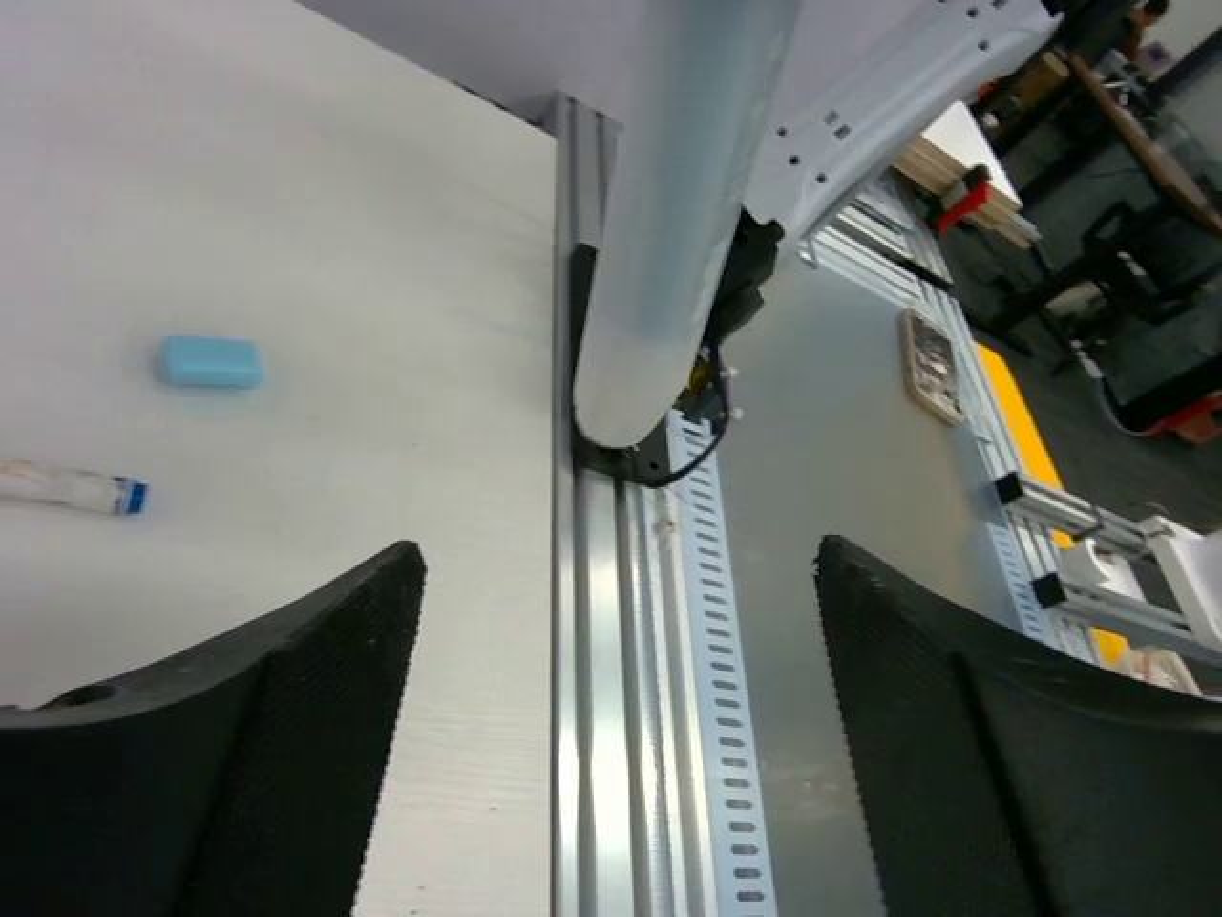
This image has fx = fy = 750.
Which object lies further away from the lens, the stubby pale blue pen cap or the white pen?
The stubby pale blue pen cap.
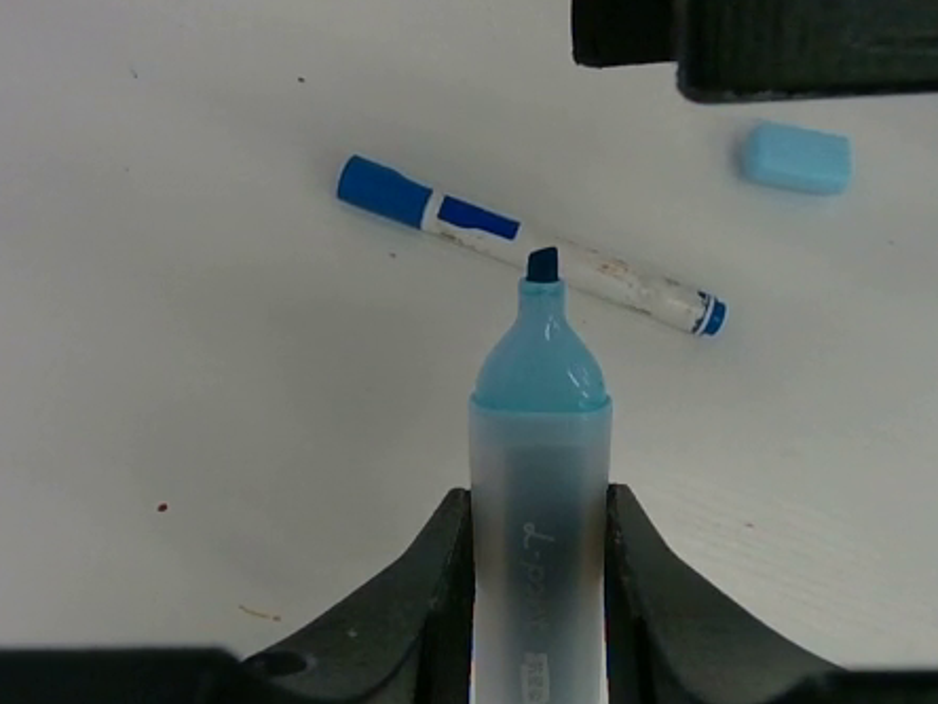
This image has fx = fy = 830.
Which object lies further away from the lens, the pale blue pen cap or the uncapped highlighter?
The pale blue pen cap.
